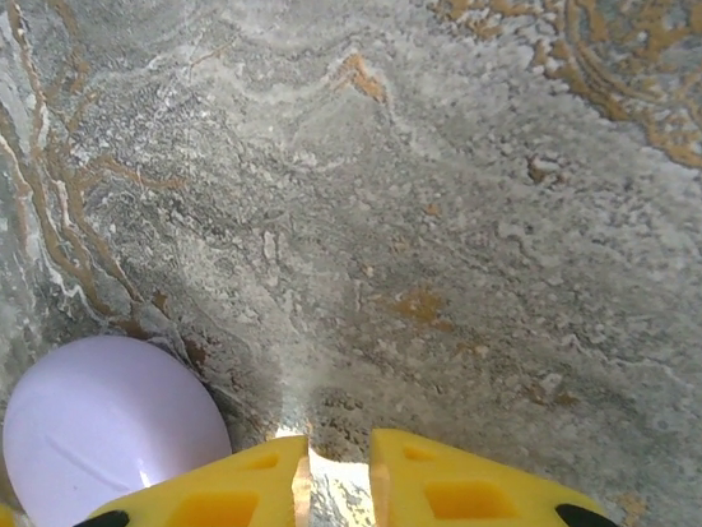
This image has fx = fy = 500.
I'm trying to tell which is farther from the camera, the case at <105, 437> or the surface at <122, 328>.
The surface at <122, 328> is further away.
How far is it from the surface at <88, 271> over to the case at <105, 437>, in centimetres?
Just about 3.8 cm.
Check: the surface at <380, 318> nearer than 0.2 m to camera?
yep
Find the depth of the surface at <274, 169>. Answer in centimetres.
Its depth is about 8.8 cm.
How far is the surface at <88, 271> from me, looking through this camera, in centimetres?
Maybe 10.6 cm.
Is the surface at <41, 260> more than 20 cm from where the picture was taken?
nope
